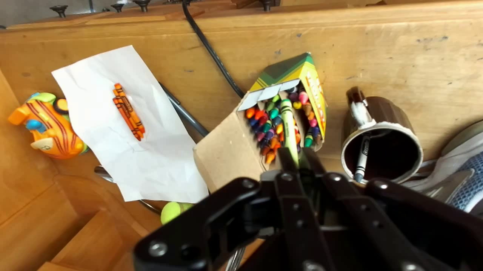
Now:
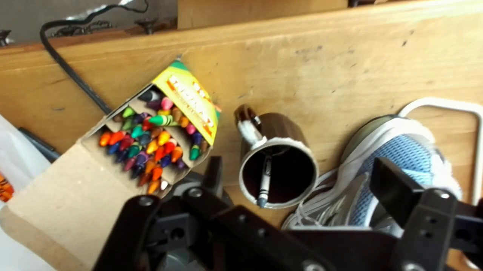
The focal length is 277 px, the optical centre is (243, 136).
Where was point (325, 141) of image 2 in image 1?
[428, 131]
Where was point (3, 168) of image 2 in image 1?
[141, 112]
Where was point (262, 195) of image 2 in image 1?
[359, 171]
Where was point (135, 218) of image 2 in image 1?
on the gripper
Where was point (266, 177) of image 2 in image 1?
[364, 155]
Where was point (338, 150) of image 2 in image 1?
[439, 143]
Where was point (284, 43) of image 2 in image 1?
[406, 31]
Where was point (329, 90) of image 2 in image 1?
[445, 81]
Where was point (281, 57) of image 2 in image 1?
[400, 43]
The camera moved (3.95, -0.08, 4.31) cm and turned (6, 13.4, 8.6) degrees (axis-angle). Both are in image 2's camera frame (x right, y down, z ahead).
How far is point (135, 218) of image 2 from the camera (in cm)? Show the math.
Same point in image 1: it moves with the camera, so can't triangulate
Depth ~ 9.7 cm
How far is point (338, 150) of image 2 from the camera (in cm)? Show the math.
Same point in image 1: (439, 143)
Lens distortion: small
Corrected for the turn = (439, 143) rotated by (-6, -13.4, -8.6) degrees = (356, 148)
Parallax in x = 356 - 338 = 18 px
Pixels from centre = 356 - 243 = 113 px
Depth = (focal length * move right - pixels from centre * move ahead) / parallax = (277 * 3.95 - 113 * 4.31) / 18 = (1094.15 - 487.03) / 18 = 607.12 / 18 = 33.7 cm
